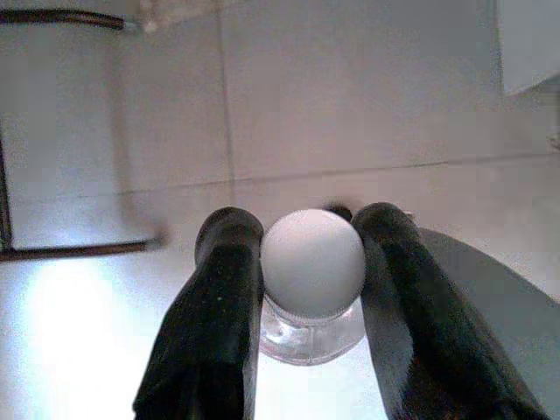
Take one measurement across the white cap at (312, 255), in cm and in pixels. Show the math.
Actual span ≈ 2.7 cm
Endpoints: (312, 209), (312, 318)
Span in the image = 318 - 209 = 109 px
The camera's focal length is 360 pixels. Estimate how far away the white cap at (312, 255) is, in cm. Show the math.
Distance = focal length * actual span / span in the image = 360 * 2.7 / 109 = 8.9 cm
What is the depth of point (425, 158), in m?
0.622
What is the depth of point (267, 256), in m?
0.086
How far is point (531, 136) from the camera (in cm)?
60.5
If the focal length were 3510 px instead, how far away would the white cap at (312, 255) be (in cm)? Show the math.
Distance = focal length * actual span / span in the image = 3510 * 2.7 / 109 = 86.9 cm
